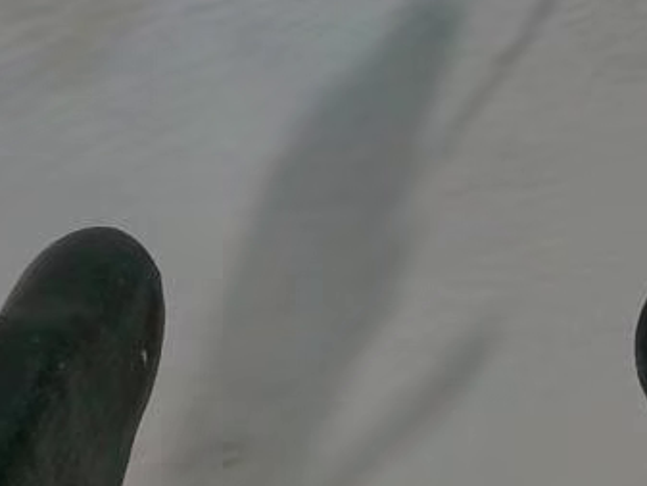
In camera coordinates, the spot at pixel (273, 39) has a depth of 20.2cm.
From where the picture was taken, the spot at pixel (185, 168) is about 21.7cm away.
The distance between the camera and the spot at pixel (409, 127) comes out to 22.5cm.
